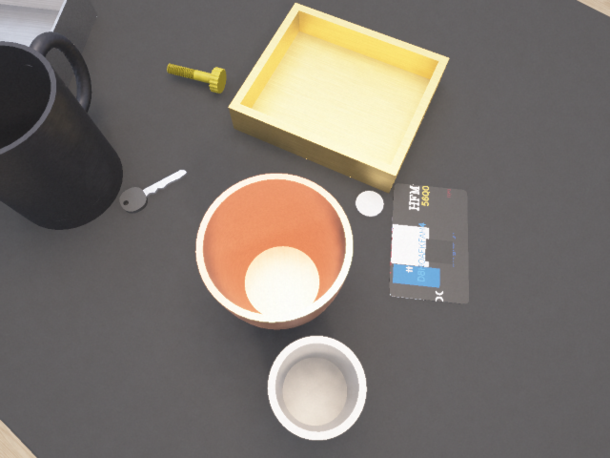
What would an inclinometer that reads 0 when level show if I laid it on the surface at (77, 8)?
90°
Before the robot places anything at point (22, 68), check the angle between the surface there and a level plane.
90°
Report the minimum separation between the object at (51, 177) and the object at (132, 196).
0.5 centimeters
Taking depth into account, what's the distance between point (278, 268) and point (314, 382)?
7.7 centimeters
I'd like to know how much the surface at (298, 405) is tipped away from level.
0°
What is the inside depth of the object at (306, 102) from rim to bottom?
2.2 centimeters
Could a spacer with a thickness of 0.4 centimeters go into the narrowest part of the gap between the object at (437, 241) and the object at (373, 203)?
yes
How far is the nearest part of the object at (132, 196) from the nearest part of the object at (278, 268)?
8.2 centimeters
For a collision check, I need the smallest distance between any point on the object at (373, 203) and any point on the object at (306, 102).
0.4 centimeters
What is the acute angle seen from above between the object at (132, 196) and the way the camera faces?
58°
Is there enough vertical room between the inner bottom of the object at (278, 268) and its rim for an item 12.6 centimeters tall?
no
